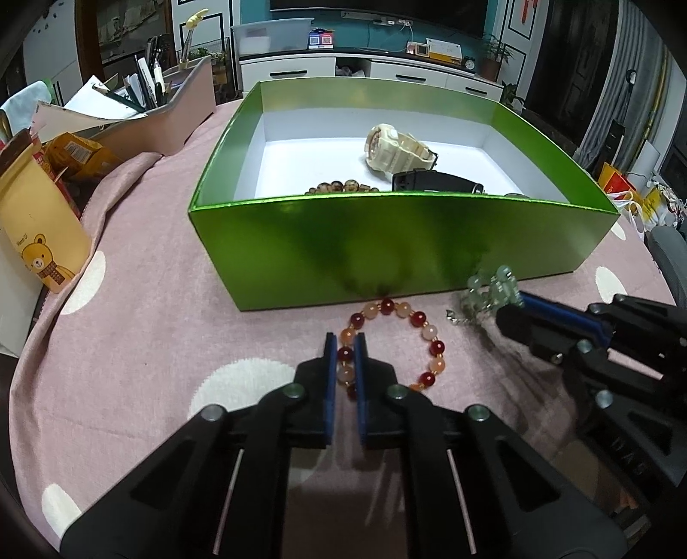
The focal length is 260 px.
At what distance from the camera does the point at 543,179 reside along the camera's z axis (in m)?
0.196

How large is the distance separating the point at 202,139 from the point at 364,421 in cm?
34.8

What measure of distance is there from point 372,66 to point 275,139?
5.436 feet

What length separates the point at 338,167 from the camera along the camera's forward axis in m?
0.227

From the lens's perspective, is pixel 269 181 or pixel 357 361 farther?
pixel 269 181

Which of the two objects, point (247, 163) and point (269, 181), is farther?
point (269, 181)

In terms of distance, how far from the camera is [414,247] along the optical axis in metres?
0.114

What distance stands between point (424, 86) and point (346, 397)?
29.0 cm

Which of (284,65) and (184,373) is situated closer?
(184,373)

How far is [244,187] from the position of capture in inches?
6.36

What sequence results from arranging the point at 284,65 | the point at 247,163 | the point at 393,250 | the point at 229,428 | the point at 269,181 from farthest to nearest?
the point at 284,65 > the point at 269,181 > the point at 247,163 > the point at 393,250 > the point at 229,428

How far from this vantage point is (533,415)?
0.106 meters

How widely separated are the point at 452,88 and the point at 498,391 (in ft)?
7.125

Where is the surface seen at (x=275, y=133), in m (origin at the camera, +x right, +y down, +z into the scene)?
(-0.072, -0.148, 0.247)

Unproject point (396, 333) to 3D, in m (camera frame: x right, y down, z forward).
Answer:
(0.029, 0.032, 0.138)

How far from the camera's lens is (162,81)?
211 mm

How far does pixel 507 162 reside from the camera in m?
0.245

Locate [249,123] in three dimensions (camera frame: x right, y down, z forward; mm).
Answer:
(-73, -115, 172)

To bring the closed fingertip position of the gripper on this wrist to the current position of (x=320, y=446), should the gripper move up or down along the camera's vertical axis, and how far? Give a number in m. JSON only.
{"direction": "down", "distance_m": 0.018}

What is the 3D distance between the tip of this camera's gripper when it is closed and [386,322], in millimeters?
27

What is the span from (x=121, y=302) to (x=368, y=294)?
167mm

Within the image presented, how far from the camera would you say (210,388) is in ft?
0.368

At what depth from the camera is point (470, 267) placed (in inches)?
5.27

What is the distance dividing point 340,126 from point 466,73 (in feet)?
6.667

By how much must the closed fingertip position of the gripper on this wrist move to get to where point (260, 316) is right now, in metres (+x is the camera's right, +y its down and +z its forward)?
(-0.045, -0.011, 0.009)

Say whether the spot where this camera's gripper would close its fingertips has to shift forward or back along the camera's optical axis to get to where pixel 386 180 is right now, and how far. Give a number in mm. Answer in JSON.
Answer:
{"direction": "forward", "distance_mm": 87}

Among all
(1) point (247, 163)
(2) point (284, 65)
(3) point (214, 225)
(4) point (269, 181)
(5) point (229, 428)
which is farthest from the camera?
(2) point (284, 65)
